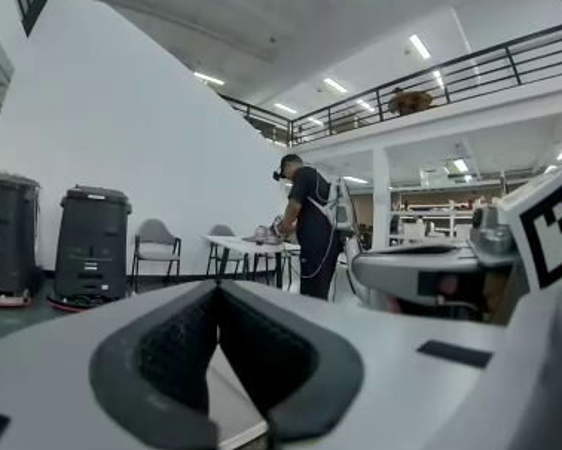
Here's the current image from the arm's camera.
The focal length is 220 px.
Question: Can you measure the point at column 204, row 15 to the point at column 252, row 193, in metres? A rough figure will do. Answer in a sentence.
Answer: The distance separating the point at column 204, row 15 and the point at column 252, row 193 is roughly 4.96 m.

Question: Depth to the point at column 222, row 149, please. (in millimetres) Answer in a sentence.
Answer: In this image, the depth of the point at column 222, row 149 is roughly 2903 mm.

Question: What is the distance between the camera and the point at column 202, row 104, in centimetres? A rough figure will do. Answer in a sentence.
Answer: Along the camera's viewing axis, the point at column 202, row 104 is 261 cm out.

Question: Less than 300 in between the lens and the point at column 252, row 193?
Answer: Yes.

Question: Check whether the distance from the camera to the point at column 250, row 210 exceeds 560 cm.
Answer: No.

